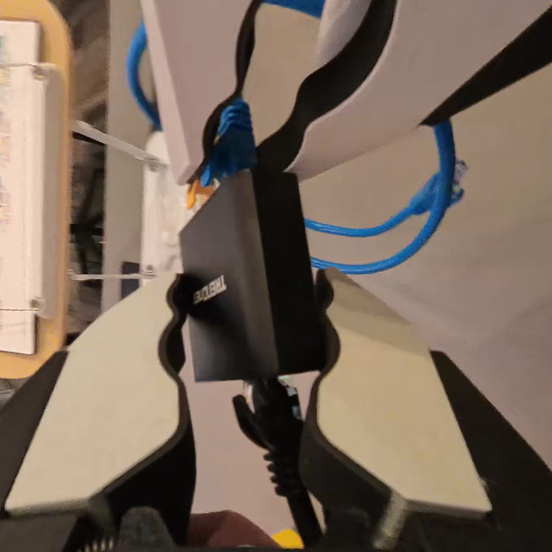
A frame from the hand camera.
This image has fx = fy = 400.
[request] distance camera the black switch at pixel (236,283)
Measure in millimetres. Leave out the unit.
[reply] 98
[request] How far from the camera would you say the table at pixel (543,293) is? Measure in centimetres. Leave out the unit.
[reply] 23.9
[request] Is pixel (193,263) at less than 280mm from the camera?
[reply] yep
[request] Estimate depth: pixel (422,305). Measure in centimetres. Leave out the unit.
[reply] 28.5
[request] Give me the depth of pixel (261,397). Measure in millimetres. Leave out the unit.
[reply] 100
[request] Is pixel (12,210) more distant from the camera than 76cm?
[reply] nope
